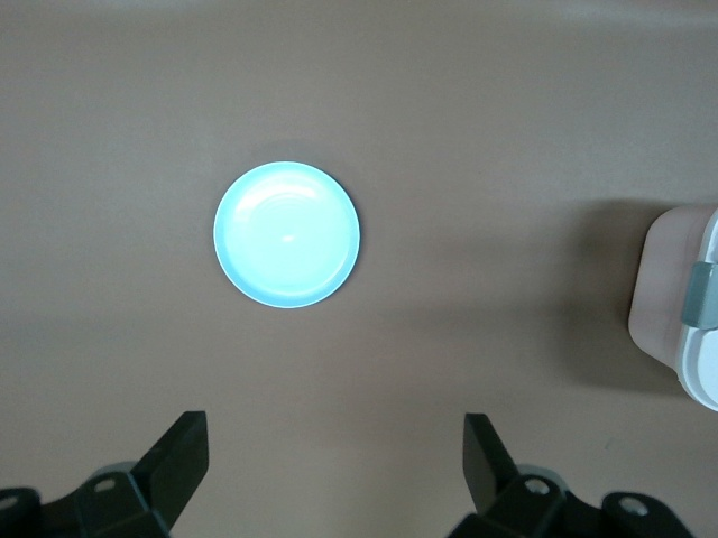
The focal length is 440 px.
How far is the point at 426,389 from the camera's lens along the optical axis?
59.7 centimetres

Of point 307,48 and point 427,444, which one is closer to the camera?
point 307,48

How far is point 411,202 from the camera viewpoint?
564mm

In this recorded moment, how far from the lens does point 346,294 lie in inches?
22.86

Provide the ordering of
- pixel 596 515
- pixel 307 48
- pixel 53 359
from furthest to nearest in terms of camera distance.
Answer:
pixel 53 359 > pixel 307 48 > pixel 596 515

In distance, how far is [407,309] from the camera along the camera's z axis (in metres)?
0.583

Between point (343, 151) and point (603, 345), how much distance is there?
43.3 centimetres

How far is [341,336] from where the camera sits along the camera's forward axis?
58.9 cm

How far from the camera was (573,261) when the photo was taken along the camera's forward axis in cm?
57.1

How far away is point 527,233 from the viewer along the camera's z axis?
567 mm

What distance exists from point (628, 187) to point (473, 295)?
242 millimetres

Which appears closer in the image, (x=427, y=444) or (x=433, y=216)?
(x=433, y=216)

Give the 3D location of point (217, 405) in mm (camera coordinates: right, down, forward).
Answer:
(-203, 184, 605)

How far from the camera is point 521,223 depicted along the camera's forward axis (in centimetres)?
56.5

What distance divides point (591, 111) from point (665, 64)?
4.08 inches

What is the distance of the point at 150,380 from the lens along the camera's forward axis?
0.601 m

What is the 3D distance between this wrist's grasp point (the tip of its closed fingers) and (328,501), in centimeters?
53.1

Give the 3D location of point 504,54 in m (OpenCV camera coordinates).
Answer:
(0.176, -0.274, 0.537)

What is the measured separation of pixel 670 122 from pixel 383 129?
0.364 metres

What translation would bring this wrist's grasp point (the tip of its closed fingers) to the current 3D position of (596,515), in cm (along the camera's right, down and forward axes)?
(6.5, -0.6, -6.4)

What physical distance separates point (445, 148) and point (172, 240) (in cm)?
37.7

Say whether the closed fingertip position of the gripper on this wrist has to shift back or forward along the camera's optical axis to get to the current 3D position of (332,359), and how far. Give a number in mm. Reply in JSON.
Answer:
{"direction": "forward", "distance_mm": 429}

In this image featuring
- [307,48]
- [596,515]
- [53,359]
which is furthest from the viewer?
[53,359]

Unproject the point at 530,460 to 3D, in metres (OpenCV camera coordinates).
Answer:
(0.236, 0.263, 0.610)

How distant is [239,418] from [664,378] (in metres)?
0.589

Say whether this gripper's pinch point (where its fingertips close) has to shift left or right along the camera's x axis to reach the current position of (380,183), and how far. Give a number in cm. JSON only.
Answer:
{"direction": "right", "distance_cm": 3.4}

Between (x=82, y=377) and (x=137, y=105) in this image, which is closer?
(x=137, y=105)
